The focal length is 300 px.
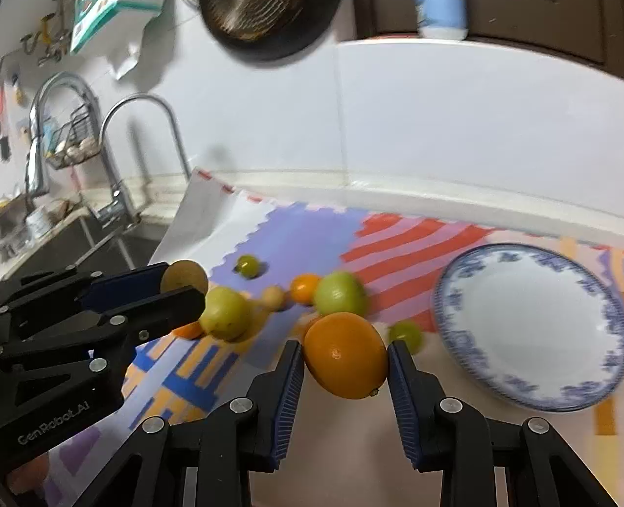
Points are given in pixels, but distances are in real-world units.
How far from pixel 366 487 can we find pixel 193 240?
0.407 metres

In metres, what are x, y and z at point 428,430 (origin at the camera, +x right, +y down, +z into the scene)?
(0.028, 0.044, 0.062)

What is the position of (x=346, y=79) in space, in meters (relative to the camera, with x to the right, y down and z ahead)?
(0.039, -0.223, 0.339)

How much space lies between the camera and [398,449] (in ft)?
0.543

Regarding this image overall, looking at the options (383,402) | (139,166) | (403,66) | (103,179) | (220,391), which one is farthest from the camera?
(103,179)

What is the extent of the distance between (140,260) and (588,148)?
70.2cm

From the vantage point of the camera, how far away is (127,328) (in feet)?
0.316

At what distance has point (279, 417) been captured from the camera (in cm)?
7.1

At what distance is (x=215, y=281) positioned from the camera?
0.355 m

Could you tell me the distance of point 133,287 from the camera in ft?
0.453

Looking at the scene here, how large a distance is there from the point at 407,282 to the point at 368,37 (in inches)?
13.47

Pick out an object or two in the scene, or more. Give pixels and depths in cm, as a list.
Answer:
- blue-rimmed white plate (531,322): 22.3 cm
- yellow-green apple (225,312): 25.1 cm
- tap (118,206): 56.1 cm
- green apple (339,292): 24.5 cm
- small green fruit (246,266): 33.7 cm

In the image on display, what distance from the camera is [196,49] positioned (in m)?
0.392

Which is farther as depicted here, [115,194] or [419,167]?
[115,194]

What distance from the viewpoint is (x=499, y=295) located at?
0.258 m

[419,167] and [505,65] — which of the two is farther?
[419,167]

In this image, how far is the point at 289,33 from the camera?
0.302 meters

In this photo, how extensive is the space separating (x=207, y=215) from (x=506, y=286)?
1.397 feet
